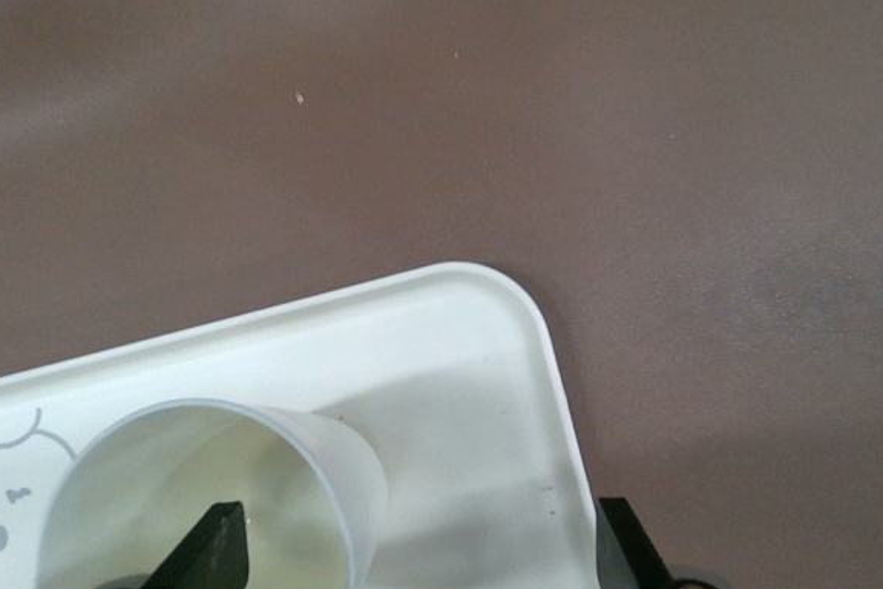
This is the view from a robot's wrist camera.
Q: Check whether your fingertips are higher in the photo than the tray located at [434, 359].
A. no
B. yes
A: A.
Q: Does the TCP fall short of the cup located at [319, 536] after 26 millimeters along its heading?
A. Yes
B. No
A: A.
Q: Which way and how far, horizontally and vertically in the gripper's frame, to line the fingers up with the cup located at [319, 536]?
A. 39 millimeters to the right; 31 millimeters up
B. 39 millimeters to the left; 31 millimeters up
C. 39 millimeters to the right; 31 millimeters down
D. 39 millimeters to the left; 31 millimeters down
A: D.
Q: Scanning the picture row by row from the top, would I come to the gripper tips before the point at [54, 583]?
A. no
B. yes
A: B.
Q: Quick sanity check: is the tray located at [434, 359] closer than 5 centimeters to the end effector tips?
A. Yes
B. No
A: B.
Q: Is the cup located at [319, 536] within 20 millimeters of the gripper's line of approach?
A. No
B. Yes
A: A.
